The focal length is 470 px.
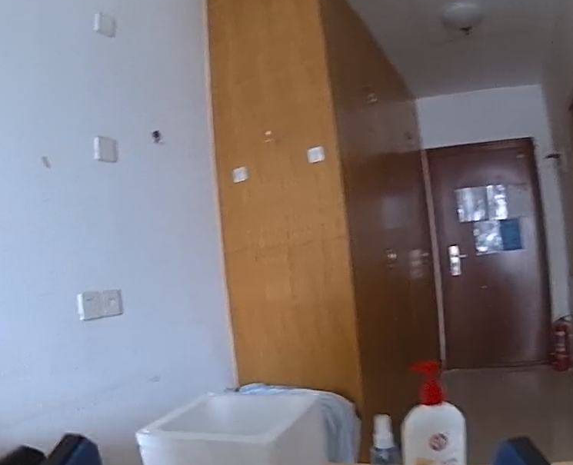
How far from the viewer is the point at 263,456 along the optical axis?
0.42m

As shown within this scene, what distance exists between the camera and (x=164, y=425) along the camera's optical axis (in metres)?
0.51

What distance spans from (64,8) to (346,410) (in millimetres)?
1835

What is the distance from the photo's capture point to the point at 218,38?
7.119 ft

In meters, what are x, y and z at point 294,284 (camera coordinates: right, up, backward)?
(0.035, -0.218, -1.963)

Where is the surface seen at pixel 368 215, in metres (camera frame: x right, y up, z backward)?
(0.384, 0.083, -2.190)

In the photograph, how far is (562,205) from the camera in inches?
139.43

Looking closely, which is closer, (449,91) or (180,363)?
(180,363)

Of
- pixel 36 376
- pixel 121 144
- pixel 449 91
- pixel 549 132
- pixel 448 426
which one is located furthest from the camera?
pixel 449 91

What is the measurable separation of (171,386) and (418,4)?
2.46m

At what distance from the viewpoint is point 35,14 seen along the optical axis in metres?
1.27

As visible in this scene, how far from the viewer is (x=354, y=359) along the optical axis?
72.65 inches

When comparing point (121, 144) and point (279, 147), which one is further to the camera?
point (279, 147)

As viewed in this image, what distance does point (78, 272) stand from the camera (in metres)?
1.36

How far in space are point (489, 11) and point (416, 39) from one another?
59.3cm

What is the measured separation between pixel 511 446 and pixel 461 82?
4282 mm

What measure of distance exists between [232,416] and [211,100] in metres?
1.81

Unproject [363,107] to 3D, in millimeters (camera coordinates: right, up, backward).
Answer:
(392, 658, -2372)

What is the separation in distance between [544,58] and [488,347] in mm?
2568

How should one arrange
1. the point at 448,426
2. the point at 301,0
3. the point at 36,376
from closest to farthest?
1. the point at 448,426
2. the point at 36,376
3. the point at 301,0

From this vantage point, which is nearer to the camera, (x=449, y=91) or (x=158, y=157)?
(x=158, y=157)

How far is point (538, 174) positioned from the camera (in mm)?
3761

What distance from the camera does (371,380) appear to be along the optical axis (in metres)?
1.94
